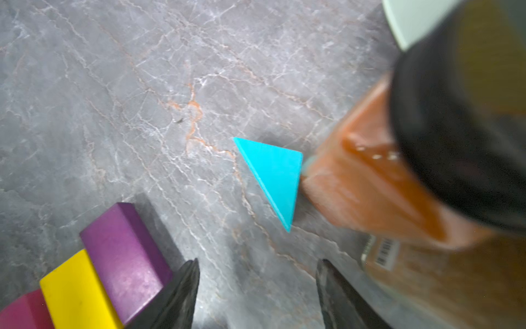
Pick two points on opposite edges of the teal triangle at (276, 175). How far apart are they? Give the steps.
True span ≈ 2.7 cm
Opposite edges: (259, 185), (302, 160)
Span in the image = √((302 - 259)² + (185 - 160)²) = 50 px
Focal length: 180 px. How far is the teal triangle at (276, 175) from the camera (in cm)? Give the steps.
Distance from the camera = focal length · true span / span in the image = 180 · 2.7 / 50 = 9.7 cm
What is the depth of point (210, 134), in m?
0.14
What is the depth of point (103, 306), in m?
0.10
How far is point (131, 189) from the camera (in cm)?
13.3
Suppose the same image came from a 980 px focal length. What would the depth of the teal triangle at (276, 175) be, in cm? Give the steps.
Distance from the camera = focal length · true span / span in the image = 980 · 2.7 / 50 = 52.9 cm
